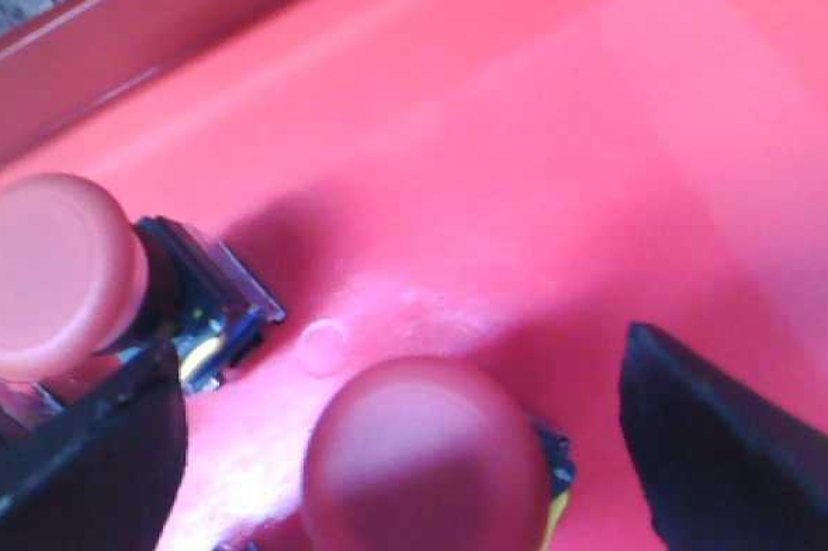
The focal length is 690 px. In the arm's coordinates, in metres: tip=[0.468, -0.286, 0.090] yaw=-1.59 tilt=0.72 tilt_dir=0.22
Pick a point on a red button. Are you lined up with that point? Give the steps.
Red button: at (422, 453)
Going straight down, the gripper lands at: (412, 387)
Offset right in the image ≈ 0.004 m
Offset up in the image ≈ -0.010 m
Image right, in the arm's axes = (cos(yaw), sin(yaw)) = (cos(-1.59), sin(-1.59)) = (-0.019, -1.000)
Image up, in the arm's axes = (-sin(yaw), cos(yaw)) = (1.000, -0.019)
Move = offset right × image right + offset up × image up = 0.004 × (-0.019, -1.000) + (-0.010) × (1.000, -0.019) = (-0.010, -0.004) m
New position = tip + move = (0.468, -0.286) + (-0.010, -0.004) = (0.458, -0.290) m
Length of the move = √((-0.010)² + (-0.004)²) = 0.011 m
Lined up (within 0.02 m)? 0.011 < 0.02, so yes
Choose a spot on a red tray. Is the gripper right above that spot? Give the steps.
Red tray: at (540, 115)
Going straight down, the gripper lands at: (412, 387)
Offset right in the image ≈ 0.026 m
Offset up in the image ≈ 0.077 m
Image right, in the arm's axes = (cos(yaw), sin(yaw)) = (cos(-1.59), sin(-1.59)) = (-0.019, -1.000)
Image up, in the arm's axes = (-sin(yaw), cos(yaw)) = (1.000, -0.019)
Move = offset right × image right + offset up × image up = 0.026 × (-0.019, -1.000) + 0.077 × (1.000, -0.019) = (0.077, -0.027) m
New position = tip + move = (0.468, -0.286) + (0.077, -0.027) = (0.545, -0.313) m
Length of the move = √(0.077² + (-0.027)²) = 0.082 m
Lined up (within 0.02 m)? 0.082 ≥ 0.02, so no
